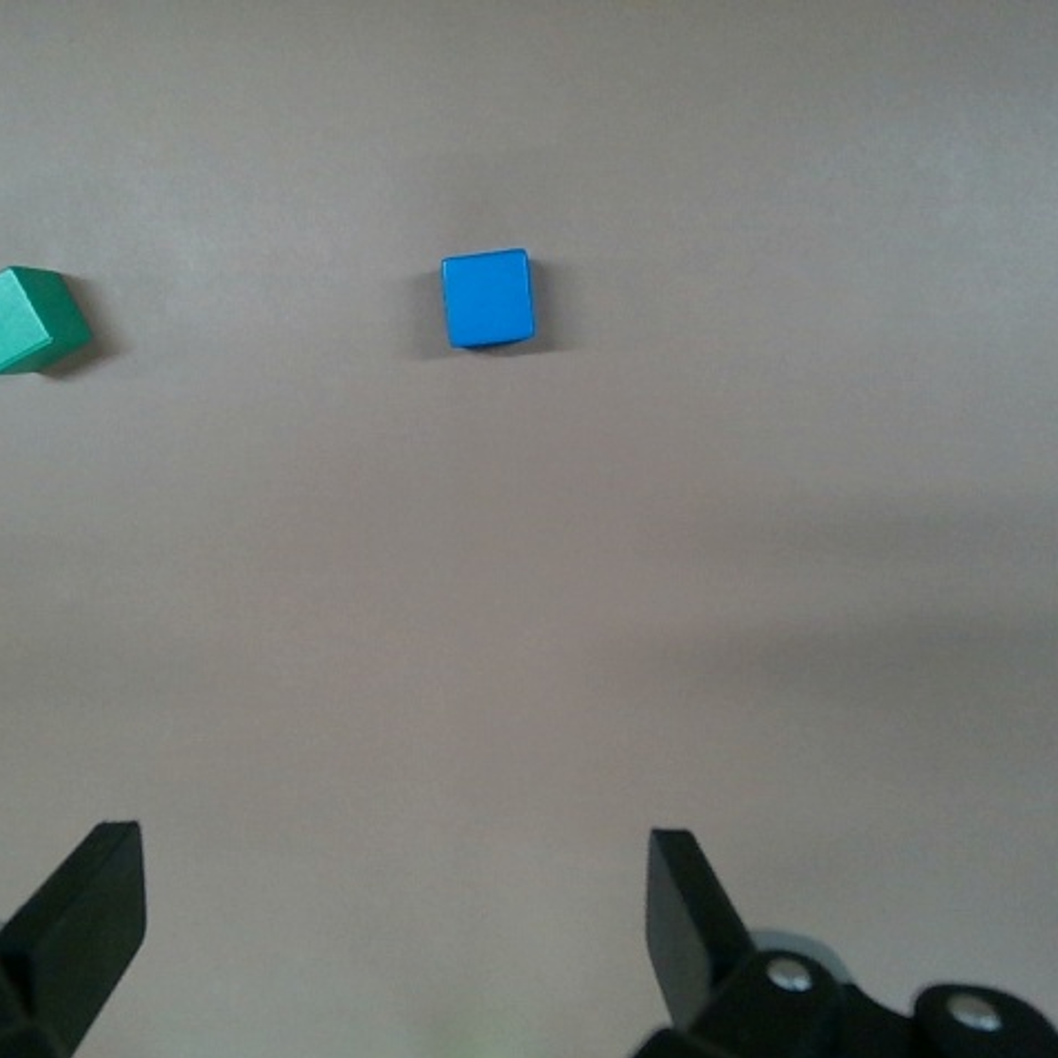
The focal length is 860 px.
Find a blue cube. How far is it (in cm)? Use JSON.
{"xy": [486, 298], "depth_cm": 48.6}
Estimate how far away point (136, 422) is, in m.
0.567
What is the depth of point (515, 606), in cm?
57.3
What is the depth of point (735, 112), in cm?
49.9
